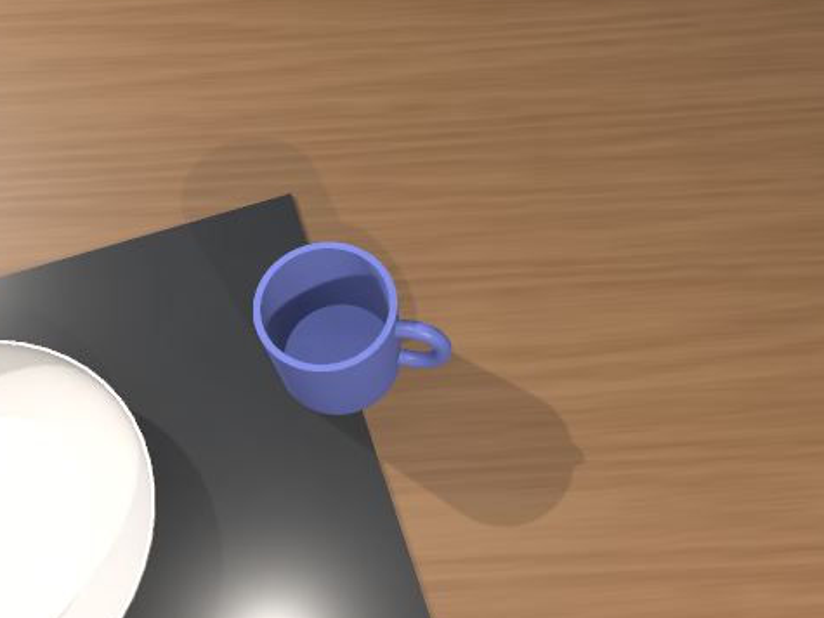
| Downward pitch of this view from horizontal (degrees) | 64 |
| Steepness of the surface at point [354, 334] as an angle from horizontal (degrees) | 0 |
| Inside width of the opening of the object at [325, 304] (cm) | 6.8 |
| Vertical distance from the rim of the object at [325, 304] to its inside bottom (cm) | 6.8 |
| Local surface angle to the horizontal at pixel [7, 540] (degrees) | 0 |
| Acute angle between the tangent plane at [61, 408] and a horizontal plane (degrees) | 24 |
